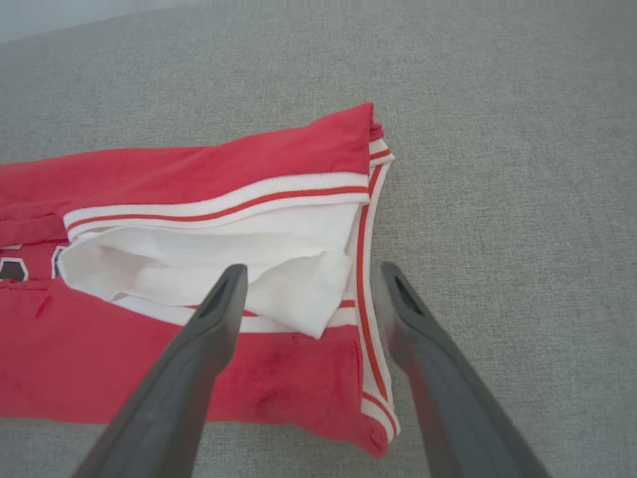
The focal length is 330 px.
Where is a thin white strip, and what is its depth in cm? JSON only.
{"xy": [326, 180], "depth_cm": 16.9}
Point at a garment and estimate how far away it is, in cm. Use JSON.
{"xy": [125, 221], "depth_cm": 17.8}
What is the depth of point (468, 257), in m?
0.174
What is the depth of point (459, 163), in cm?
19.3
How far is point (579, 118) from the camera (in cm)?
20.0
